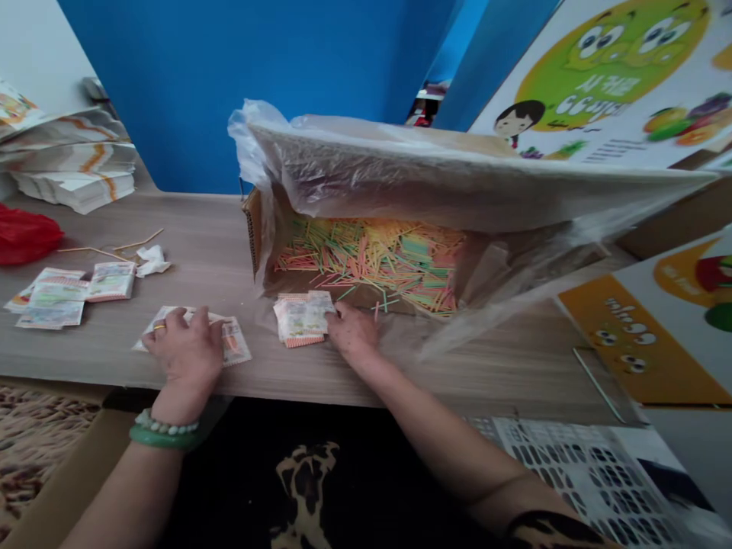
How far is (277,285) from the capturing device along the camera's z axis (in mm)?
429

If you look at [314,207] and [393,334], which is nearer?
[314,207]

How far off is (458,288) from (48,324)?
2.313 ft

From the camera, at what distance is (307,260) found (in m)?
0.485

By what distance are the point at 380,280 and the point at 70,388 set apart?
0.622m

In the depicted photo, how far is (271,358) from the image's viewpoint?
34.6 centimetres

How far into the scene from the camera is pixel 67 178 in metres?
0.390

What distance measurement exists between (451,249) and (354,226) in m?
0.206

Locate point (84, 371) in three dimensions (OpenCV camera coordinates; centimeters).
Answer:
(-41.3, 19.3, 25.5)

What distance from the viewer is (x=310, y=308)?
1.364 feet

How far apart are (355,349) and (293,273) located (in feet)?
0.758

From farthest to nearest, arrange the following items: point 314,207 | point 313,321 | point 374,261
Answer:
point 374,261
point 313,321
point 314,207

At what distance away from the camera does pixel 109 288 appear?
0.315m

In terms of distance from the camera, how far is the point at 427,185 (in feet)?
0.715

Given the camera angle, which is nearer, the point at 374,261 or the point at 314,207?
the point at 314,207

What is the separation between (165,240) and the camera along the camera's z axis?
445 mm

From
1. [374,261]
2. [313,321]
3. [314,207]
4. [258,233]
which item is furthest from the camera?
[374,261]

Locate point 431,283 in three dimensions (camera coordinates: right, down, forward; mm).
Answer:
(123, 24, 529)

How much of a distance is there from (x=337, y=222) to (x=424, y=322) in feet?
1.017

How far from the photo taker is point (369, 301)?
47.5 cm

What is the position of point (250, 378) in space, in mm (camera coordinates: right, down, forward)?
(-169, 208, 319)

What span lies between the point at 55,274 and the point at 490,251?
686mm
